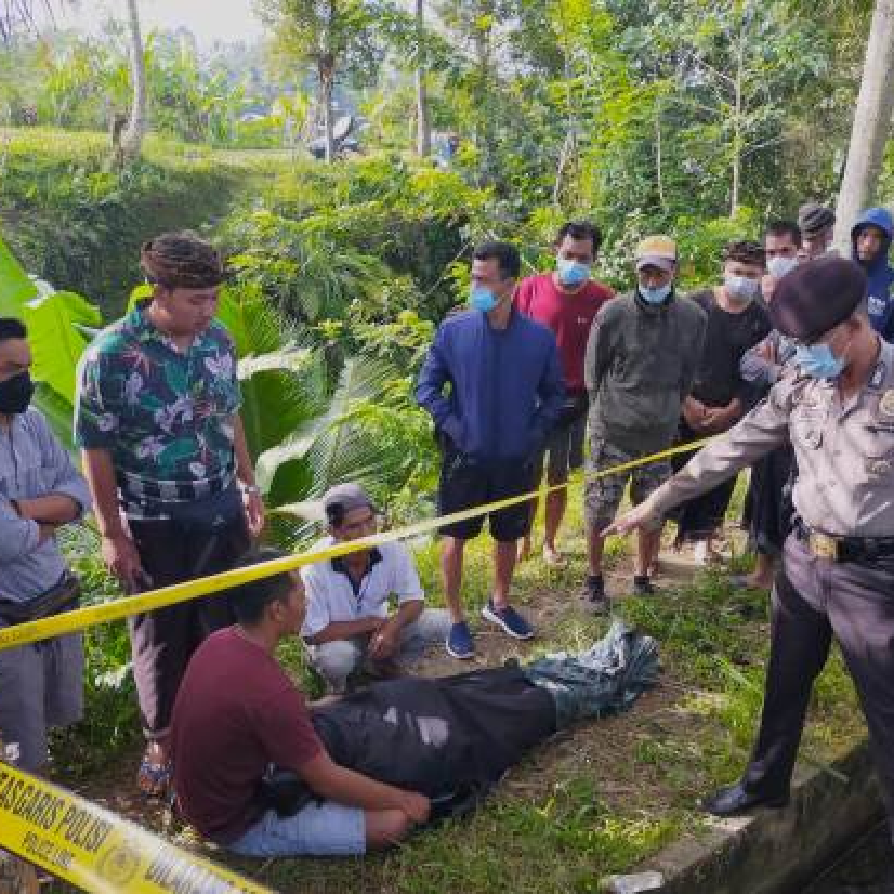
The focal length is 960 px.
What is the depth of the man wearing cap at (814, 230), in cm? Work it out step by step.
Edge pixels: (816, 203), (816, 256)
Actual size ≈ 29.5 cm
Apparent size = 256 − 203 = 53 px
Distance = focal length × actual size / apparent size = 960 × 29.5 / 53 = 534.3 cm
